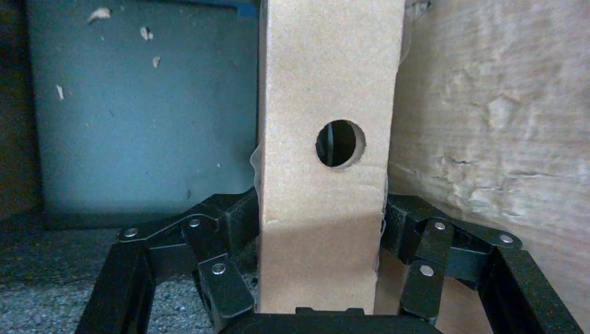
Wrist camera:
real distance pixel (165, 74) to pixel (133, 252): 186 mm
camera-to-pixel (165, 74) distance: 239 mm
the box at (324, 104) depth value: 114 mm
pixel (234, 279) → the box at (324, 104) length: 69 mm
